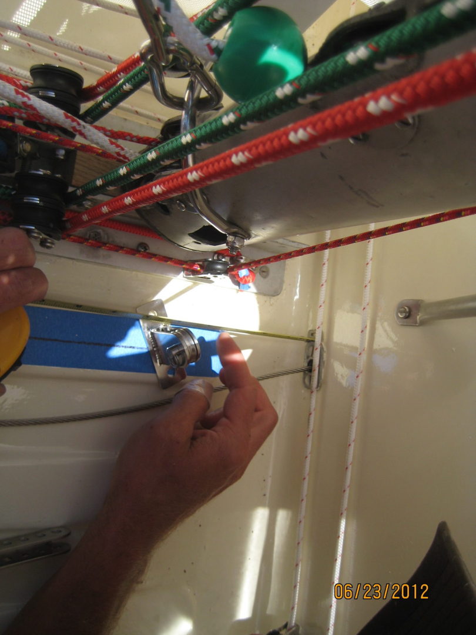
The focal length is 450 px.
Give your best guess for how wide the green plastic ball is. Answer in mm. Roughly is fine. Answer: about 54mm
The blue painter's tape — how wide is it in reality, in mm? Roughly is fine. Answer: about 54mm
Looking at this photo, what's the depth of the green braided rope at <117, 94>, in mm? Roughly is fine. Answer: about 346mm
